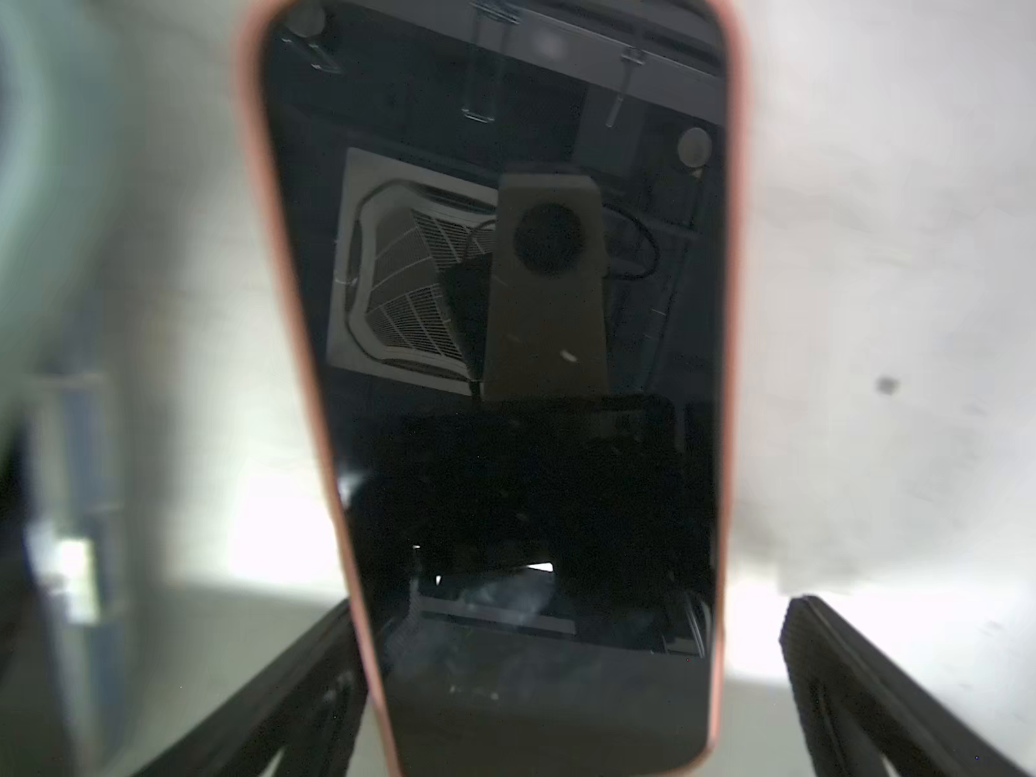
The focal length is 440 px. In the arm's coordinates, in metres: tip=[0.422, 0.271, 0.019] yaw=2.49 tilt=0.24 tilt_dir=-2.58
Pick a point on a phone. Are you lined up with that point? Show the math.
Phone: at (496, 155)
Going straight down, the gripper lands at: (571, 609)
Error right in the picture: about -0.014 m
Error up in the picture: about 0.089 m
Picture right, in the arm's axes = (cos(yaw), sin(yaw)) = (cos(2.49), sin(2.49)) = (-0.795, 0.606)
Picture up, in the arm's axes = (-sin(yaw), cos(yaw)) = (-0.606, -0.795)
Move = error right * picture right + error up * picture up = -0.014 * (-0.795, 0.606) + 0.089 * (-0.606, -0.795) = (-0.043, -0.079) m
Target = tip + move = (0.422, 0.271) + (-0.043, -0.079) = (0.379, 0.192) m
Length of the move = sqrt((-0.043)^2 + (-0.079)^2) = 0.090 m
Lined up (within 0.02 m)? 0.090 >= 0.02, so no
